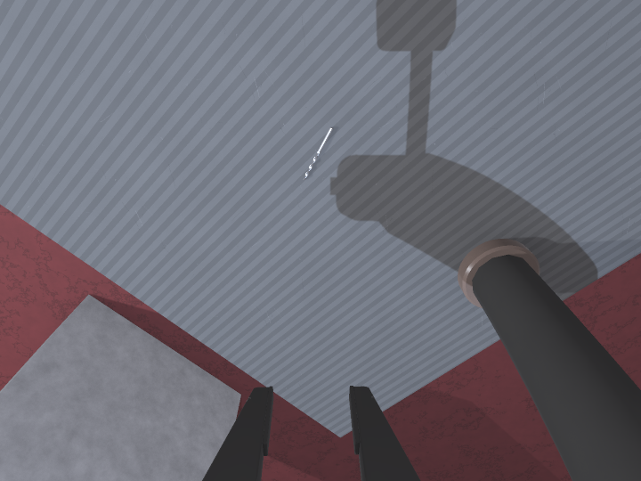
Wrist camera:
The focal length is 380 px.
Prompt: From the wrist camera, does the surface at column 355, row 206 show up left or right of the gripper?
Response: Right.

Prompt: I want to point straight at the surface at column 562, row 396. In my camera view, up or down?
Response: Down.

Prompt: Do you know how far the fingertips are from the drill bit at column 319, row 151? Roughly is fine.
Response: Approx. 29 cm.

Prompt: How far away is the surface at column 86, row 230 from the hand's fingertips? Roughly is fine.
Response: Approx. 40 cm.

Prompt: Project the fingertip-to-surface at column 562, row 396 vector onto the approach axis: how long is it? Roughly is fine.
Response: Approx. 9 cm.

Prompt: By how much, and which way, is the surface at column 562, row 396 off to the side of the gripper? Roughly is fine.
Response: Right 18 cm.

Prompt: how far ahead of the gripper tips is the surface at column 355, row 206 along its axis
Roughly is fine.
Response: Approx. 30 cm.

